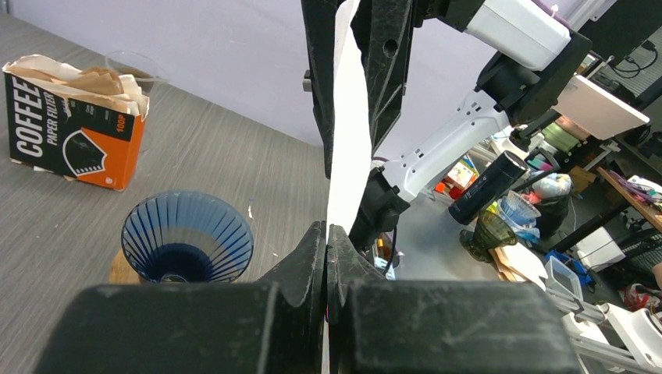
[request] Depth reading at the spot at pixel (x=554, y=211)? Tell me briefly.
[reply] The depth is 321.2 cm.
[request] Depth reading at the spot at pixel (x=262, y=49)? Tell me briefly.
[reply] The depth is 70.9 cm.
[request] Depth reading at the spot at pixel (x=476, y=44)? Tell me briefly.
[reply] The depth is 70.5 cm.
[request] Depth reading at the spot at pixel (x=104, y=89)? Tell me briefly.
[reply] The depth is 40.2 cm.
